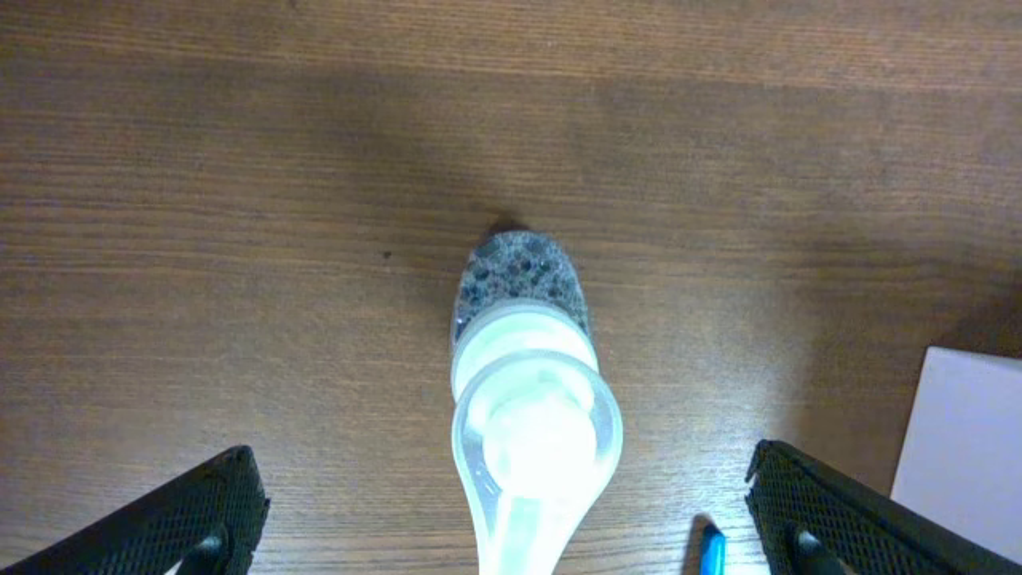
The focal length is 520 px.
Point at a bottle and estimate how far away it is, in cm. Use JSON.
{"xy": [537, 438], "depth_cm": 10.3}
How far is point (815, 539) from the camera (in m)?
0.077
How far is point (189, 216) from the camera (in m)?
0.259
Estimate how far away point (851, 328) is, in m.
0.277
